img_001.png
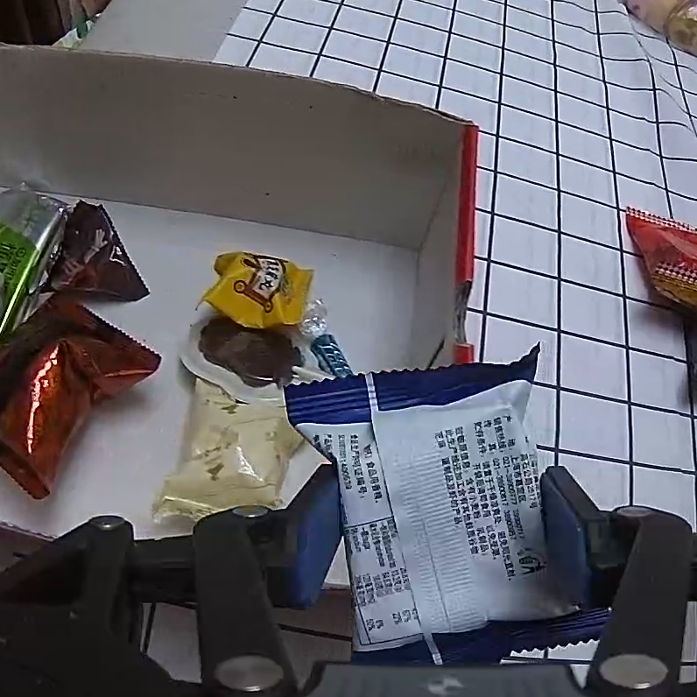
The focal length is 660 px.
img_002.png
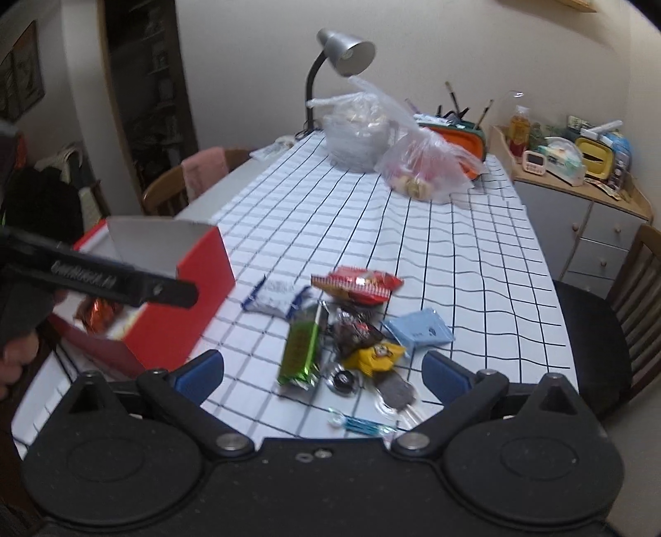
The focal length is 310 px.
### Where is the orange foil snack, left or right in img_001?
Right.

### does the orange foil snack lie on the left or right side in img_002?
Left.

